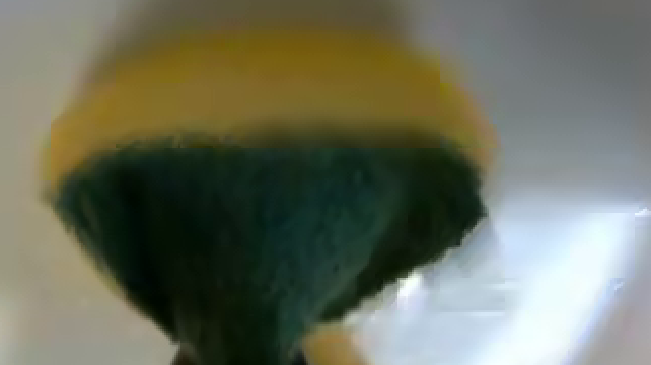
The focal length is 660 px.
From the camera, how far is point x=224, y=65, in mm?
Roughly 88 mm.
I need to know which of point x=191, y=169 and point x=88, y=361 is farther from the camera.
Point x=88, y=361, by depth.
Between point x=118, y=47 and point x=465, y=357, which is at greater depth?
The more distant is point x=465, y=357.
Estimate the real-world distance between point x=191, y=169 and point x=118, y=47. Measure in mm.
22 mm or so.
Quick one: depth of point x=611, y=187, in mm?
Point x=611, y=187 sits about 124 mm away.
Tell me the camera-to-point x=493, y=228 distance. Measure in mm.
Maybe 121 mm.
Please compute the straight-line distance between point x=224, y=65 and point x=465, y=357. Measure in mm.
I get 77 mm.
